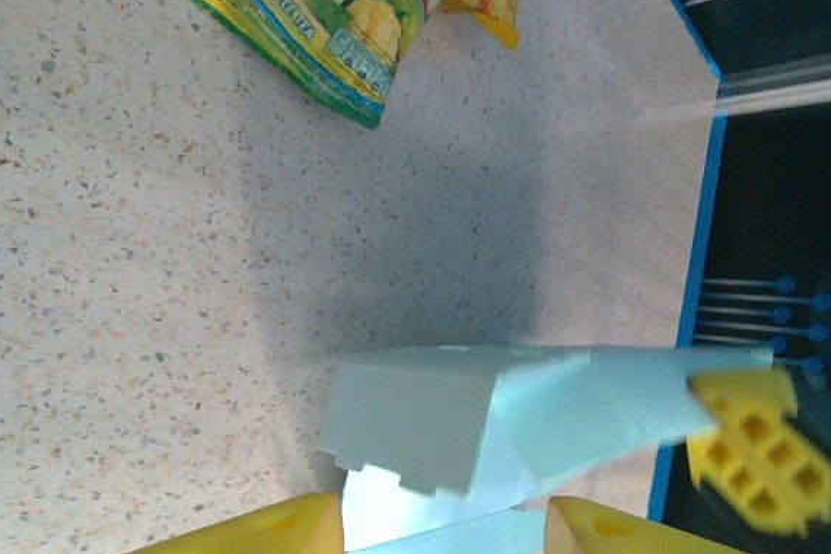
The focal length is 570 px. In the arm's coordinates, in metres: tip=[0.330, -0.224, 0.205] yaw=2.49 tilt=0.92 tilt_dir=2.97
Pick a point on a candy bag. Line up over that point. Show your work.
Candy bag: pixel (337, 26)
Where the gripper would land: (75, 372)
Offset right in the image ≈ 0.104 m
Offset up in the image ≈ 0.151 m
Image right, in the arm's axes = (cos(yaw), sin(yaw)) = (cos(2.49), sin(2.49)) = (-0.795, 0.606)
Image up, in the arm's axes = (-sin(yaw), cos(yaw)) = (-0.606, -0.795)
Move = offset right × image right + offset up × image up = 0.104 × (-0.795, 0.606) + 0.151 × (-0.606, -0.795) = (-0.174, -0.057) m
Goal = tip + move = (0.330, -0.224) + (-0.174, -0.057) = (0.156, -0.281) m
Length of the move = √((-0.174)² + (-0.057)²) = 0.183 m
Already lined up (within 0.02 m)? 0.183 ≥ 0.02, so no
